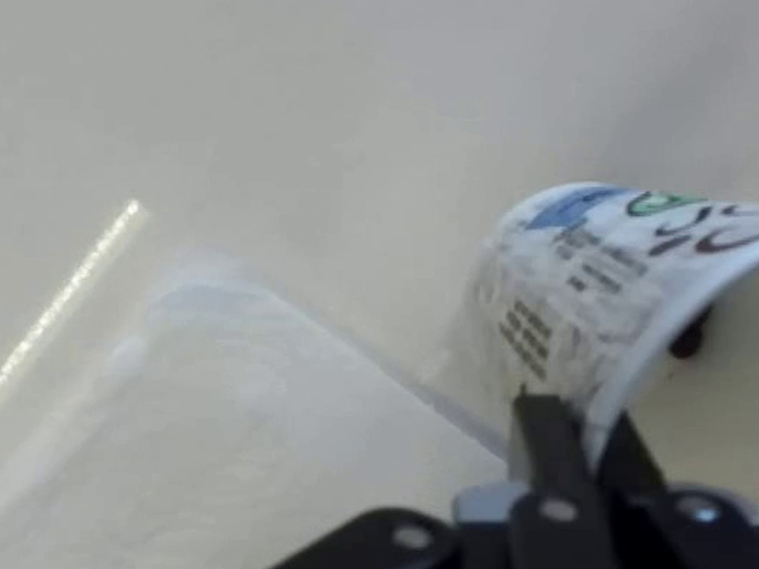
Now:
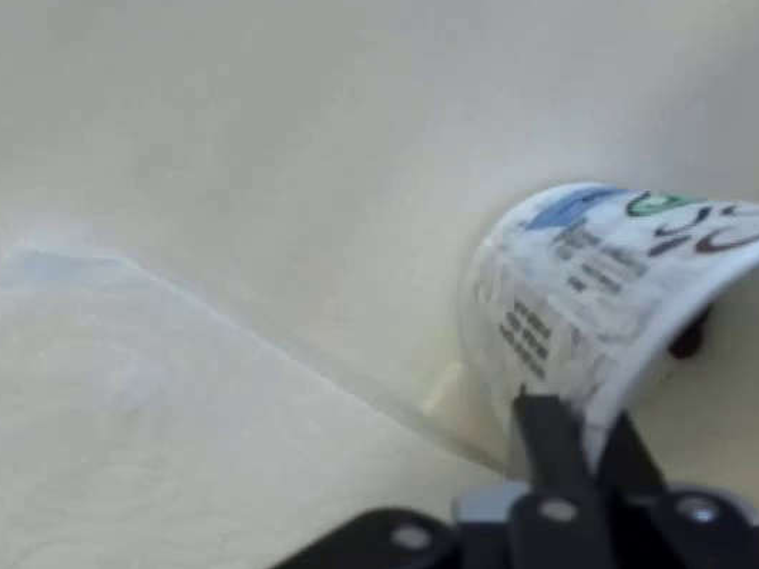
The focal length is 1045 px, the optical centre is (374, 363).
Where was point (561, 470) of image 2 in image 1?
on the gripper
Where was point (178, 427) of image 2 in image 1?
[294, 437]
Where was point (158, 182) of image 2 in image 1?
[305, 231]
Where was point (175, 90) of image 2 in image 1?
[329, 155]
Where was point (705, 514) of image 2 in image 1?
on the gripper
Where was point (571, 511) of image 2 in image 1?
on the gripper
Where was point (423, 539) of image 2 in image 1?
on the gripper
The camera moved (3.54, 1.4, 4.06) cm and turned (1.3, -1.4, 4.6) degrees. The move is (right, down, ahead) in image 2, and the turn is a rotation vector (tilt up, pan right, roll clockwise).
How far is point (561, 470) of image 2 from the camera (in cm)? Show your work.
Match in image 1: it moves with the camera, so can't triangulate
Depth ≈ 14.1 cm
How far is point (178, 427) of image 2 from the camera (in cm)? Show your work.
Match in image 1: (294, 437)
Lens distortion: small
With the camera's turn undone = (294, 437) rotated by (-1.3, 1.4, -4.6) degrees = (327, 466)
Disparity in x = 327 − 178 = 149 px
Pixels from centre = 327 − 374 = -47 px
Depth = (focal length × move right − pixels from centre × move ahead) ÷ disparity = (1045 × 3.54 − (-47) × 4.06) ÷ 149 = (3699.3 − (-190.82)) ÷ 149 = 3890.12 ÷ 149 = 26.1 cm
